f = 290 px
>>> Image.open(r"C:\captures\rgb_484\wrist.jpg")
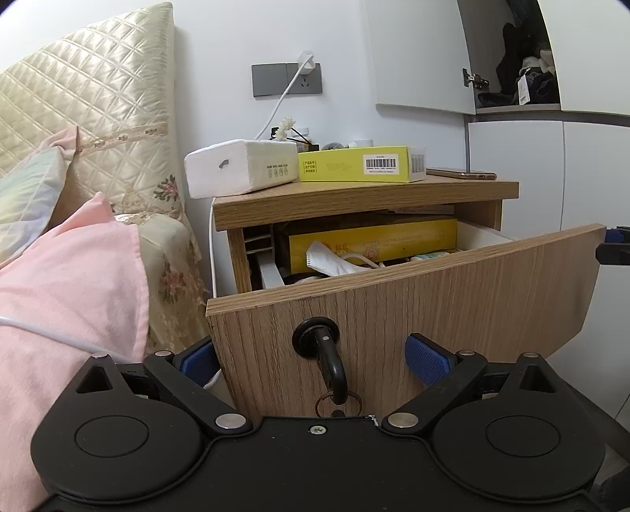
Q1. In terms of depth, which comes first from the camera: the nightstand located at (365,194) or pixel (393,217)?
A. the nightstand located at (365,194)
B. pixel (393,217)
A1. A.

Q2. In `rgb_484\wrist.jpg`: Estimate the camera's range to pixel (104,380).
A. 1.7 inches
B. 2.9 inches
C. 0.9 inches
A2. B.

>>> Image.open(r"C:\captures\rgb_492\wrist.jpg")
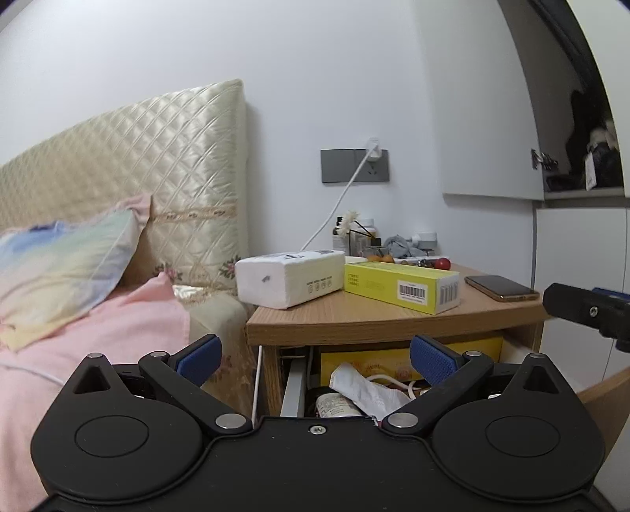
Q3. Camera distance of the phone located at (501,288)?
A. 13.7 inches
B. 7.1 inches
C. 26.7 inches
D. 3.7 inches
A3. A.

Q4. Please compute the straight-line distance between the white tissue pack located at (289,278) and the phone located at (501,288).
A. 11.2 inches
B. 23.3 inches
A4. A.

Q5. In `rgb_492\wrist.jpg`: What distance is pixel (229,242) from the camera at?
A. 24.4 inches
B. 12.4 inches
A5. A.

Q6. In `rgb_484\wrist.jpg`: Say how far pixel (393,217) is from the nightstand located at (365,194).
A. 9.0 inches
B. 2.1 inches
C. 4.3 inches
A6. C.

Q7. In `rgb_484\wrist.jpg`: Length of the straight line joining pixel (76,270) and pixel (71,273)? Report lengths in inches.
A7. 0.3 inches

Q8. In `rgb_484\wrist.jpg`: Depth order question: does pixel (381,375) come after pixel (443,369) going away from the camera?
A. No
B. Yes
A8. B.

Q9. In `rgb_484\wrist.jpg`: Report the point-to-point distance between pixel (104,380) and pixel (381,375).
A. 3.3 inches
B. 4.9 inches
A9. B.

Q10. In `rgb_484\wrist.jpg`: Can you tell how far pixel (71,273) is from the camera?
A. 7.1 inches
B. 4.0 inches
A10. A.

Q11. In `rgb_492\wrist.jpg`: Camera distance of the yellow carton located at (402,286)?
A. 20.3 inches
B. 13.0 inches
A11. B.

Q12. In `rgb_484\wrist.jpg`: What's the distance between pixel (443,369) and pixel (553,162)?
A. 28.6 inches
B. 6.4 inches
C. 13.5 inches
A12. A.

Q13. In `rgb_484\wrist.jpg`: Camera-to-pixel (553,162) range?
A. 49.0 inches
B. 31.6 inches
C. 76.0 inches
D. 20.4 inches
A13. D.

